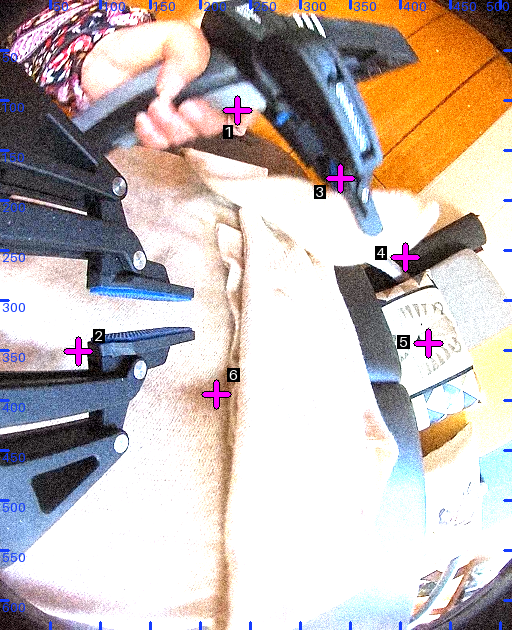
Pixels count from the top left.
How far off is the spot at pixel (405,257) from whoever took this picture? 895 mm.
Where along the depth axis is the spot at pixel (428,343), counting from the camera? 599 mm.
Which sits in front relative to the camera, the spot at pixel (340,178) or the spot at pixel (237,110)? The spot at pixel (237,110).
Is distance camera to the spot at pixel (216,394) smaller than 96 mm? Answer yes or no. No.
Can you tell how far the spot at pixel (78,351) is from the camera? 111 mm.
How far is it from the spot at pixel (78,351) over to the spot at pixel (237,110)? 162 mm.
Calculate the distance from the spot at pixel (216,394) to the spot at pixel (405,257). 1074 mm.
